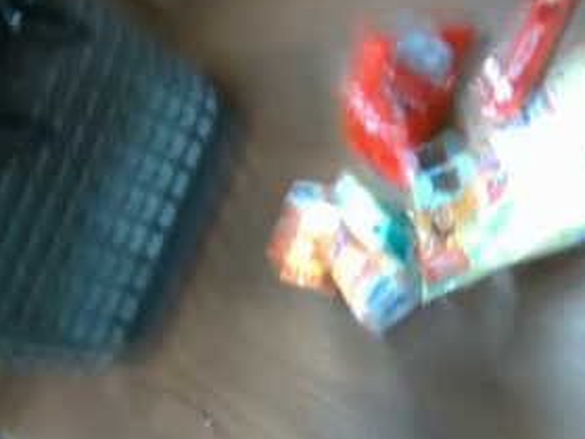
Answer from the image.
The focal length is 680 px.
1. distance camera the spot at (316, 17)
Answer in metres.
Its depth is about 0.751 metres.
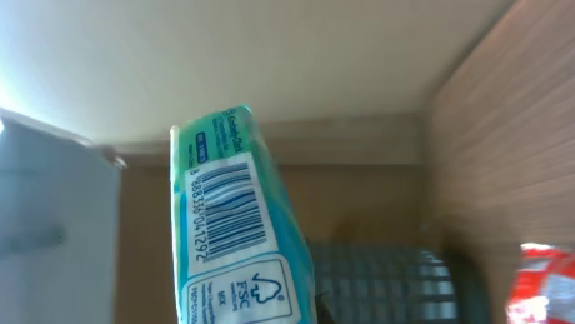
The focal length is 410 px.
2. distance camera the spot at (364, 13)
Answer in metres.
Its depth is about 0.432 metres.
